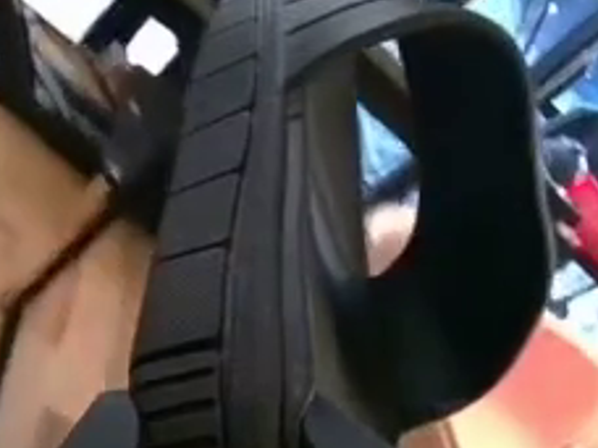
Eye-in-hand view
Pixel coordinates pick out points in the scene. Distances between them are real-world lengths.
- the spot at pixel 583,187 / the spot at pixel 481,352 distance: 260 cm
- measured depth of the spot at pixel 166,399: 10 cm
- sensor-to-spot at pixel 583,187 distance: 266 cm
